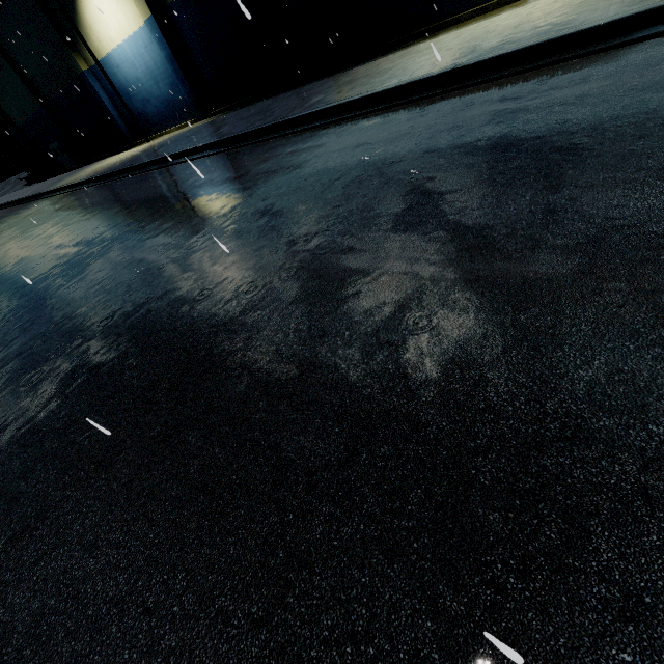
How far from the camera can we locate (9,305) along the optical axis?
6176 millimetres

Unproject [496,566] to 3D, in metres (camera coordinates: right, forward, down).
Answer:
(0.62, 1.26, 0.89)

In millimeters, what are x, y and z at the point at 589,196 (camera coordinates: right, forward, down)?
(2052, 2643, -1078)

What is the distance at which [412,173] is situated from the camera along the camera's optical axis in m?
4.16

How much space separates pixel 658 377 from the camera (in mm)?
1535

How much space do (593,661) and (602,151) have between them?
373 centimetres

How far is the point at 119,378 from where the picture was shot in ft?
10.2

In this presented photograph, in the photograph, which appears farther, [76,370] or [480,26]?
[480,26]

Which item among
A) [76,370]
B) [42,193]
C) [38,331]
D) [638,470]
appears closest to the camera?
[638,470]

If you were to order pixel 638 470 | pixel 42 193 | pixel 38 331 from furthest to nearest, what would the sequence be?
pixel 42 193
pixel 38 331
pixel 638 470

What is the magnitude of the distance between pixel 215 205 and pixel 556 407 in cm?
629

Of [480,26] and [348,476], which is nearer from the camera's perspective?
[348,476]

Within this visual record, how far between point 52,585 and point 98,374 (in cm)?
193

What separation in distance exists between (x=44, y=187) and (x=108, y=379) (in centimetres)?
3328

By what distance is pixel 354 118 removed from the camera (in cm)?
745

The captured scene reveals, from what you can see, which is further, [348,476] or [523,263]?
[523,263]

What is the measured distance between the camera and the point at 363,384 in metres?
2.08

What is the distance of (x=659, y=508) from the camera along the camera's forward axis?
122 cm

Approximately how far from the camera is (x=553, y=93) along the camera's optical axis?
14.6 feet

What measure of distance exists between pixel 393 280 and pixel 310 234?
157 centimetres

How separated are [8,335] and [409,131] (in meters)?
7.00

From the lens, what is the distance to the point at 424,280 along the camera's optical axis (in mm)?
2600

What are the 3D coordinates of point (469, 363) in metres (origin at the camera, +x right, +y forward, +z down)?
(0.80, 1.93, 0.18)
